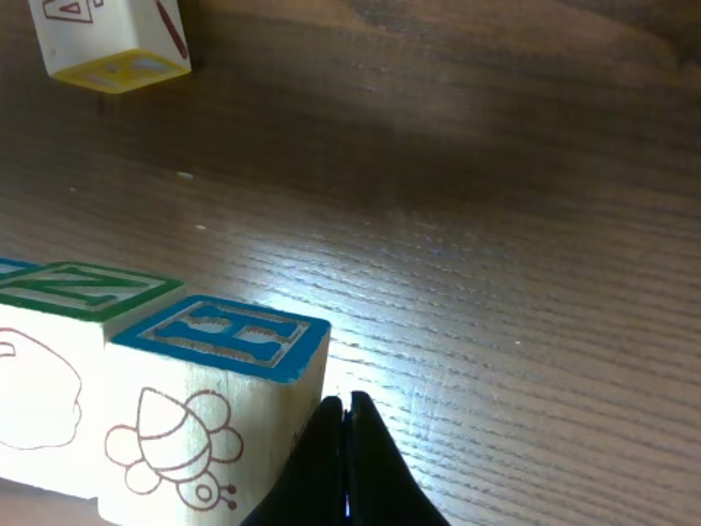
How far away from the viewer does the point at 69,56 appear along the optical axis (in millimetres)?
119

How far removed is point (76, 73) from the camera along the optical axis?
12.5cm

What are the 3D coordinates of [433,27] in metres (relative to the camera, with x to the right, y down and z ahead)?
(0.023, -0.066, 0.132)

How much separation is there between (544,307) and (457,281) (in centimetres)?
2.6

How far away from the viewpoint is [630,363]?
138 millimetres

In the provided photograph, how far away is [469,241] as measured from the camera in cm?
14.0

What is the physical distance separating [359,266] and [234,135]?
0.057 meters

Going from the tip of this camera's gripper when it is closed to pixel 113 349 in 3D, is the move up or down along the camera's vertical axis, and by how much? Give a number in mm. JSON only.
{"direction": "up", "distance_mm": 20}

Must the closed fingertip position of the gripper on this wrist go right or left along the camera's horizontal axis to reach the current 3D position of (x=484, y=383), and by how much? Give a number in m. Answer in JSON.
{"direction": "right", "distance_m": 0.044}

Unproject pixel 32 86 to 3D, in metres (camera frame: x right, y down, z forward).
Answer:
(-0.108, -0.060, 0.156)

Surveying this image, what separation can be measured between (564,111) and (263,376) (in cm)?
10.8

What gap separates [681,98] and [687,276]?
0.156ft

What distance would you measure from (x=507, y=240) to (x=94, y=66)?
0.405ft

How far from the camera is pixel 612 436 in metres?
0.143

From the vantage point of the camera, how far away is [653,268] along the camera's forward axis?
133mm

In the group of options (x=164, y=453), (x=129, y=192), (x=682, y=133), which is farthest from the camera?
(x=129, y=192)

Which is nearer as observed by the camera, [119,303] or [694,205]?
[119,303]

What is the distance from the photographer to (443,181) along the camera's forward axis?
13.9 cm

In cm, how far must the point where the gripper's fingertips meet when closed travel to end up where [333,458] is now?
2.7

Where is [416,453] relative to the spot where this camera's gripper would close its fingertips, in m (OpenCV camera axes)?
(0.025, 0.027, 0.060)

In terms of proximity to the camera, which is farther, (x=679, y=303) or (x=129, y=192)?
(x=129, y=192)

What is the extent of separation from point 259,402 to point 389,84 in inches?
3.92

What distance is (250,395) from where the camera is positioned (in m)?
0.075

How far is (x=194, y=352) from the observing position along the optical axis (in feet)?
0.260

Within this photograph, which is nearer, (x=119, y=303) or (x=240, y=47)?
(x=119, y=303)

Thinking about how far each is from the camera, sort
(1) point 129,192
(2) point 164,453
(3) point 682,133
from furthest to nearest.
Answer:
(1) point 129,192
(3) point 682,133
(2) point 164,453

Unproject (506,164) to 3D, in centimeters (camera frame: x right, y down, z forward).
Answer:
(4.4, -2.8, 13.5)
